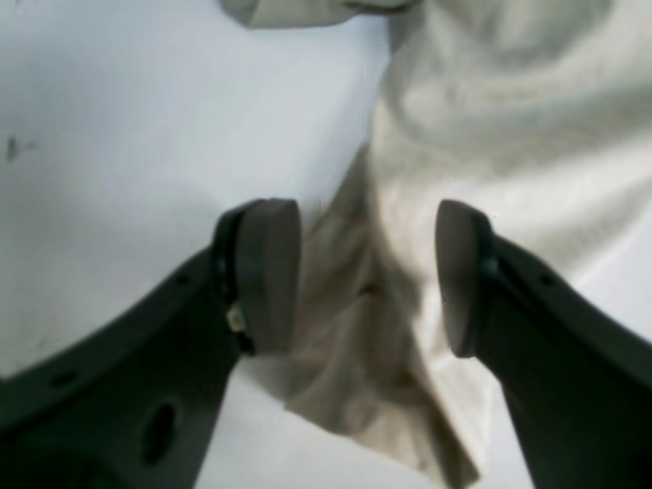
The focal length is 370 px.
If I'm looking through this camera, how far away is the point at <34, 266> in millimetres? Digits only.
Answer: 199
Taking depth into account, what's the distance between the point at <34, 266> and the point at <348, 104> in millimetres? Digits only.
Answer: 177
From the camera's point of view, how much farther is the point at <162, 136> than the point at <295, 452> in millimetres? Digits only.
Answer: 34
How far from the point at <549, 114> is the point at <273, 389> in millimetres? Digits only.
Answer: 193
From the camera, how far is the point at <273, 389> in millimetres? Digits only.
Answer: 179
Along the viewing direction, how far away is the point at <348, 104> in millimetres? Digits only.
Answer: 195
